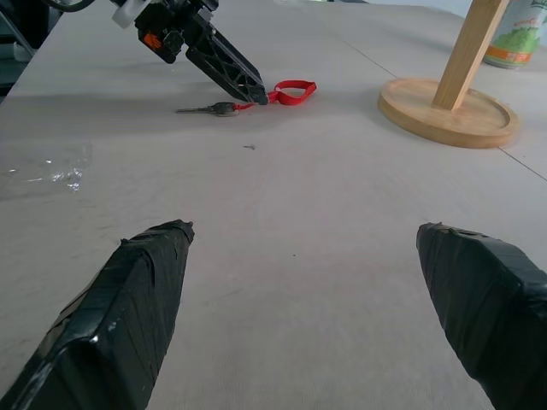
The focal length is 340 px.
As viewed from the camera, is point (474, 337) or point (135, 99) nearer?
point (474, 337)

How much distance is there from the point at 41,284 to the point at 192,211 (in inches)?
3.15

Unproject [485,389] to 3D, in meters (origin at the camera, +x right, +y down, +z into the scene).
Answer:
(0.046, 0.039, 0.071)

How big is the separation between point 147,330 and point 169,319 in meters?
0.01

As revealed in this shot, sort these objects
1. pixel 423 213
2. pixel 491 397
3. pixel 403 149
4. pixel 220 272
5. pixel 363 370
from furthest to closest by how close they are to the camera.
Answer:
pixel 403 149 → pixel 423 213 → pixel 220 272 → pixel 363 370 → pixel 491 397

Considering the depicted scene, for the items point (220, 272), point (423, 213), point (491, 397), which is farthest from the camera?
point (423, 213)

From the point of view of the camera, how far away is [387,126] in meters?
0.30

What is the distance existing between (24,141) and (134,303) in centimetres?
23.5

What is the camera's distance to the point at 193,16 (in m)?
0.25

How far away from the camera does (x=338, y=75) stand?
38.4 centimetres

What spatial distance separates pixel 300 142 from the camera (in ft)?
0.86

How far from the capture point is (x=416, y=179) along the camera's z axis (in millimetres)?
235

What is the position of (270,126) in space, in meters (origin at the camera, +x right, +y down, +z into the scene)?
(0.002, -0.065, 0.279)

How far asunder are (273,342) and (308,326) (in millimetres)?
17

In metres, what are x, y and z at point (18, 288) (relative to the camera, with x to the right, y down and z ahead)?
(-0.113, 0.037, 0.150)

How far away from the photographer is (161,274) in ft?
0.26

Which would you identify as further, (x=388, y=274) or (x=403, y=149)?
(x=403, y=149)

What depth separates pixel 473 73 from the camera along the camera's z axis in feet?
0.97

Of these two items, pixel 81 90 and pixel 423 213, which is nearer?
pixel 423 213

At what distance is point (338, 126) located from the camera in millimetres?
289

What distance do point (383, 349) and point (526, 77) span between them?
0.50 metres

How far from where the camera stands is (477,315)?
7.2 centimetres

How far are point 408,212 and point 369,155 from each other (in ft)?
0.21
